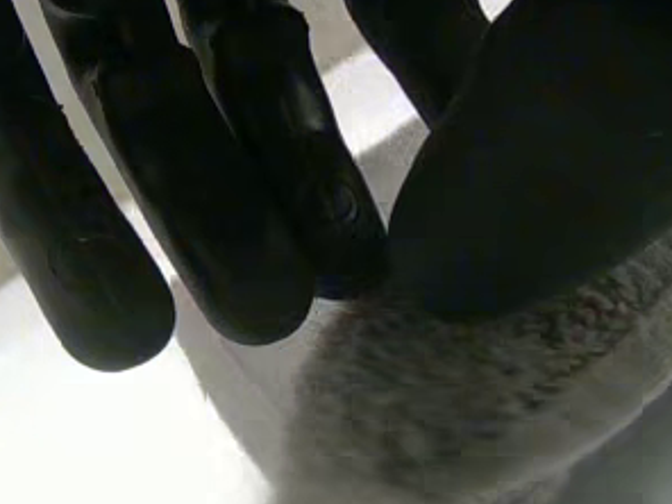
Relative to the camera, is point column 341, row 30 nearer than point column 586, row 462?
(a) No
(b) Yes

(a) No

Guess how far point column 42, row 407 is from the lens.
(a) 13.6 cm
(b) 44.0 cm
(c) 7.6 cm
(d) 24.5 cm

(b) 44.0 cm

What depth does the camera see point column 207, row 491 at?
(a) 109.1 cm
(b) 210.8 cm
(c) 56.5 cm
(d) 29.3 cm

(d) 29.3 cm

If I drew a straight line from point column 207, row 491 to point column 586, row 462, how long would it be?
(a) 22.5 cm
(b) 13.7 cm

(b) 13.7 cm

